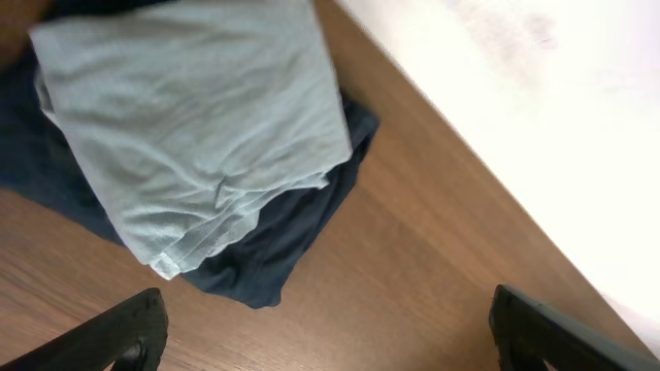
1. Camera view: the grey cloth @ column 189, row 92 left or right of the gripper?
Left
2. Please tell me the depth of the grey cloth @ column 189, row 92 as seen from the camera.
232 millimetres
